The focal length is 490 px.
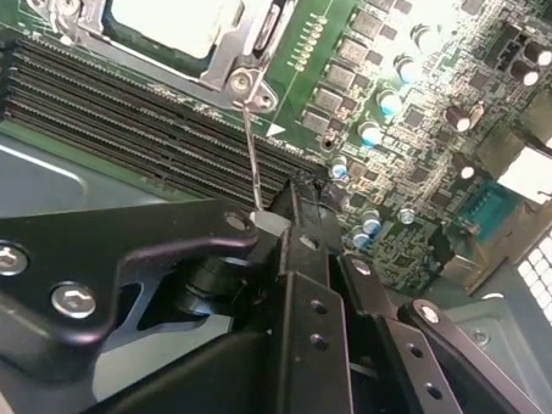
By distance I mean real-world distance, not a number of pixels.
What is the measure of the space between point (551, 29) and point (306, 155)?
0.104 metres

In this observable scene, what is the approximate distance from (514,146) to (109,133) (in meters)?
0.165

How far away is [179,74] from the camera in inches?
7.66

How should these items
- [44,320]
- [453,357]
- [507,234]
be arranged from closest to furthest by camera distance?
[44,320] → [453,357] → [507,234]

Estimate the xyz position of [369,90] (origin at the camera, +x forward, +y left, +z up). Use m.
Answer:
(0.197, -0.038, 0.047)

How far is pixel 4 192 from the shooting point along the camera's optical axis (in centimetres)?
18.9

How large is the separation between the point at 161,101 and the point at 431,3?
111 mm

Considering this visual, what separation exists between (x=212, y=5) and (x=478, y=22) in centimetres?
9.8

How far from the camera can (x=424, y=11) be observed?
0.182m

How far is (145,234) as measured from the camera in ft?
0.294

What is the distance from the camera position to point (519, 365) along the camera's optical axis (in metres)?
0.161

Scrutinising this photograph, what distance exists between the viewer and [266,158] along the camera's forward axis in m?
0.213

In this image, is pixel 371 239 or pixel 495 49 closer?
pixel 495 49

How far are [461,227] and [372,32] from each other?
0.101 metres

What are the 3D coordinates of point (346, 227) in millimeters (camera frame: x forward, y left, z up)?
(230, -34, -10)

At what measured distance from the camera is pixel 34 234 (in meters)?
0.076

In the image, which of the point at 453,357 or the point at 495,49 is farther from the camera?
the point at 495,49

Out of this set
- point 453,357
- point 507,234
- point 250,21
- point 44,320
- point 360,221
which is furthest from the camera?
point 360,221

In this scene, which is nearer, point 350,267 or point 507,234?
point 350,267

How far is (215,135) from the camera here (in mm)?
209

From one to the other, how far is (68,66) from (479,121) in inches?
6.63

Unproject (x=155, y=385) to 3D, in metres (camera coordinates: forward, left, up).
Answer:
(0.067, 0.017, -0.025)

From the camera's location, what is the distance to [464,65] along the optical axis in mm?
191
